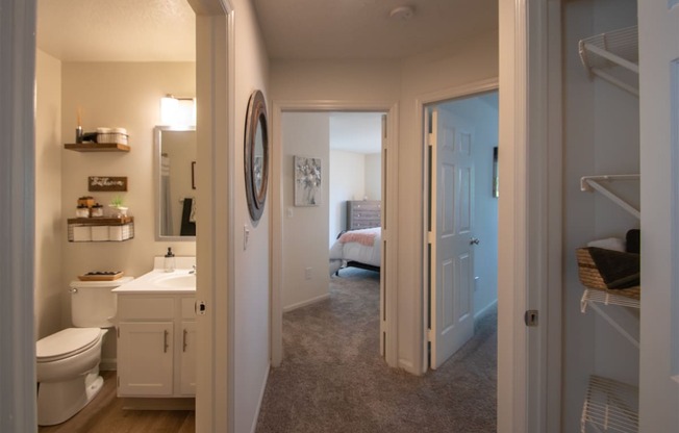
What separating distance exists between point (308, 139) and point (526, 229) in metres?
3.29

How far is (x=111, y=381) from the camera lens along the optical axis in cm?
230

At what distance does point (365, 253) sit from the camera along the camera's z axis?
519 cm

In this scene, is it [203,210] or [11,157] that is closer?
[11,157]

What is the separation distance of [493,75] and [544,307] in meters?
1.55

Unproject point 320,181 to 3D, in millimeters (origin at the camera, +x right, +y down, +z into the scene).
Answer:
(-250, -452, 4203)

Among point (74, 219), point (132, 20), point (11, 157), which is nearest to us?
point (11, 157)

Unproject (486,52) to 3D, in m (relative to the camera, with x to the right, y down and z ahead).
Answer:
(0.94, -1.05, 2.08)

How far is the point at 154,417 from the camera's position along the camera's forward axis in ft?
6.45

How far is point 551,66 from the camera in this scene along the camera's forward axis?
3.74ft

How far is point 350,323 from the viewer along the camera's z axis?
3436mm

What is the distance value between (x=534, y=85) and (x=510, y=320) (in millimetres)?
808

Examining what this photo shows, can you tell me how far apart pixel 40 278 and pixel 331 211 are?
212 inches

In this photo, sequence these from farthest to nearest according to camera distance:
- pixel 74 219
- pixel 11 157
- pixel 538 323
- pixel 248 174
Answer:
pixel 74 219 > pixel 248 174 > pixel 538 323 > pixel 11 157

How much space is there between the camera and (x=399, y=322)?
99.6 inches

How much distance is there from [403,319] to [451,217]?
35.3 inches

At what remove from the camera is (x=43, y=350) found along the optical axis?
1.87 meters

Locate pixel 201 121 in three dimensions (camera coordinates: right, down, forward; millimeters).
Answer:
(-523, -361, 1229)

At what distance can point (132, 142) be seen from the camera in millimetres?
2416

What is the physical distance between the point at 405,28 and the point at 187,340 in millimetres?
2347

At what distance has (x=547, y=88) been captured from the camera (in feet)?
3.71

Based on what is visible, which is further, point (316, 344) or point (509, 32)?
point (316, 344)

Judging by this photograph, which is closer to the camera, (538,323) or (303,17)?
(538,323)
